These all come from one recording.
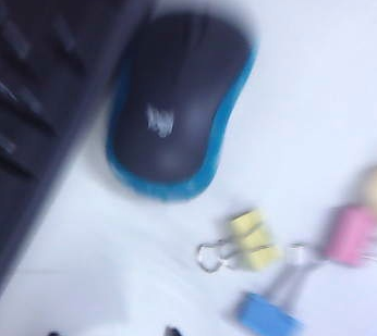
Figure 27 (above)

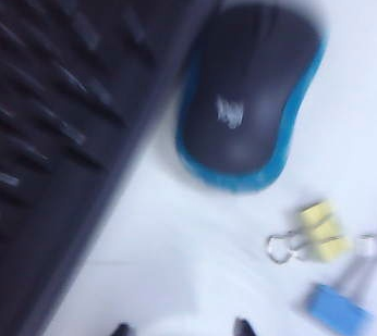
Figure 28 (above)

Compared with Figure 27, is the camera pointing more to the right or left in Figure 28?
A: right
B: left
B
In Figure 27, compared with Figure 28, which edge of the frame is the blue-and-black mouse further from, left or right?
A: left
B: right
B
